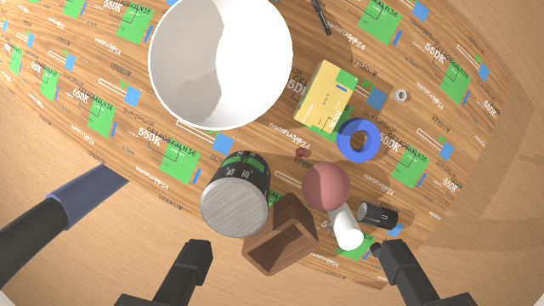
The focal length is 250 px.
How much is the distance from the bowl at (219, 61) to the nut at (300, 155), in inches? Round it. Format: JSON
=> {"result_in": 7}
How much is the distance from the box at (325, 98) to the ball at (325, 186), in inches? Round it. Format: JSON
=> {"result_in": 4}
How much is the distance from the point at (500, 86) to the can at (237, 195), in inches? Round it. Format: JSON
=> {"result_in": 19}
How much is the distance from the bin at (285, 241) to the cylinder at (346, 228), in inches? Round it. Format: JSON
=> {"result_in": 4}
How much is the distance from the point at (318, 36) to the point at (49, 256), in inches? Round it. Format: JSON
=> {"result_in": 93}
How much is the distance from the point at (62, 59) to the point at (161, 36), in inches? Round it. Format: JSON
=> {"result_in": 10}
